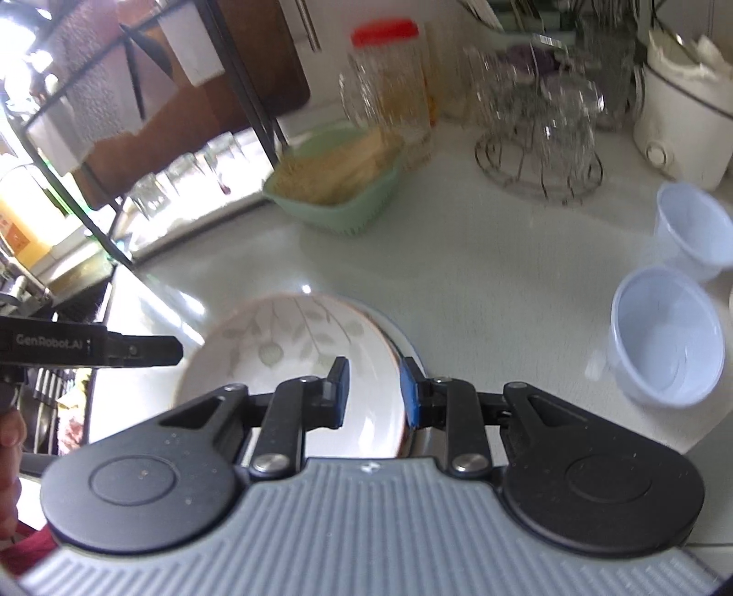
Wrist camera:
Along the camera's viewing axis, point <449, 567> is 0.032 metres out.
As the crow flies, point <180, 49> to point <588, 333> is 0.481 metres.
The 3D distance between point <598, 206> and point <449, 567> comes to 0.396 metres.
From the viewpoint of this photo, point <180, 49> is 0.246 metres away.
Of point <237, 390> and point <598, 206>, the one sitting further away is point <598, 206>.
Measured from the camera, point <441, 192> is 0.371 metres away.
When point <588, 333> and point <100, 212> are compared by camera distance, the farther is point <100, 212>.
